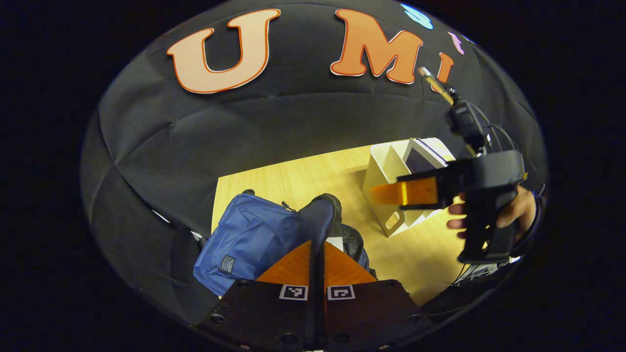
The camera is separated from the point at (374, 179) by 449 mm.
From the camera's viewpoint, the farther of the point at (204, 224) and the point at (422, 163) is the point at (204, 224).
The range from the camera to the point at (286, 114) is 478 mm.
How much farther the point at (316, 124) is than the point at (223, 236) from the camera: 223 mm.
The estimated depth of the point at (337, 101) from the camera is 476 mm.
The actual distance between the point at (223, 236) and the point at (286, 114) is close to 458 mm.
